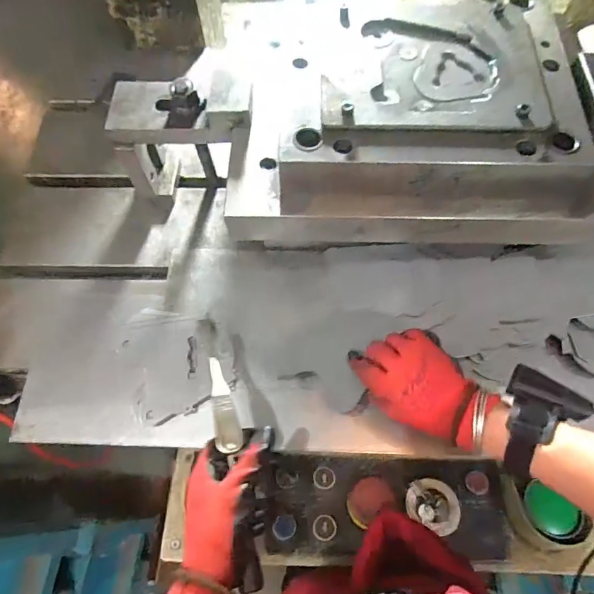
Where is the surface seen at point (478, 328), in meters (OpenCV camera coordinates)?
(0.221, 0.040, 0.523)

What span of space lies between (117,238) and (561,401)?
1.922ft

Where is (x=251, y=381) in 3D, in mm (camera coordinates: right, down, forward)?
(-57, 106, 532)

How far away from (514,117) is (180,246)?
0.443m

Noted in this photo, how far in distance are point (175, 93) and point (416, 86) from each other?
0.277m

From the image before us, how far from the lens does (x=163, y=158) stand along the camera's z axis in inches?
26.01

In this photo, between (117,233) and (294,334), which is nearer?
(294,334)

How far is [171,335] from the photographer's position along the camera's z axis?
1.823 feet

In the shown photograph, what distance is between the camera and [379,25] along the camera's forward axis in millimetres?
509

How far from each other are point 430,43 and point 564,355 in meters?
0.405

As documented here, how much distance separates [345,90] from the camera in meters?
0.466

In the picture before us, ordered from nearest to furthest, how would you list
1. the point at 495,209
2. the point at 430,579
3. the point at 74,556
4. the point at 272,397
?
the point at 430,579
the point at 495,209
the point at 272,397
the point at 74,556

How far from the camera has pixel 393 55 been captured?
0.496 m

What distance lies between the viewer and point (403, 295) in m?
0.551

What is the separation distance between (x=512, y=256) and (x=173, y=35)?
66.9 centimetres

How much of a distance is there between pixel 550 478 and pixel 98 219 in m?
0.643

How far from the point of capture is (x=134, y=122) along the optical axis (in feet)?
1.748

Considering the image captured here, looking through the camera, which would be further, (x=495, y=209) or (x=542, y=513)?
(x=542, y=513)

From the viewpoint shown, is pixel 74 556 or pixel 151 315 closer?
pixel 151 315

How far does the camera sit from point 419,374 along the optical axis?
1.355ft

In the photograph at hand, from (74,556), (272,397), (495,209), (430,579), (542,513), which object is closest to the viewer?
(430,579)

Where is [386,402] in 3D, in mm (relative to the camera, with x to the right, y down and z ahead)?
(89, 105, 421)

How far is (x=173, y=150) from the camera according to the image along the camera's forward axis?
0.673 metres
